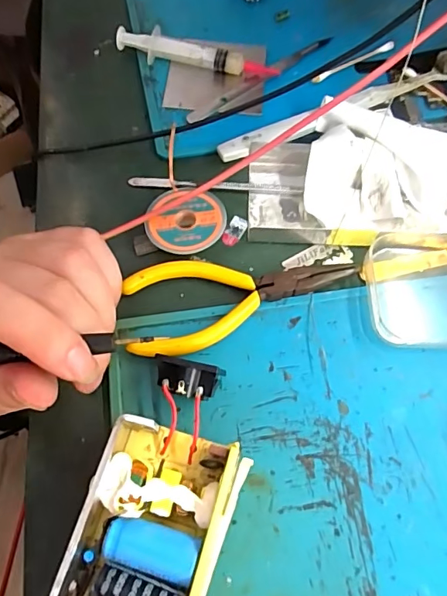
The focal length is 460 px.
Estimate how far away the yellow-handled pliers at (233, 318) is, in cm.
25.0
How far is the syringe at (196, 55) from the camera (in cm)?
32.3
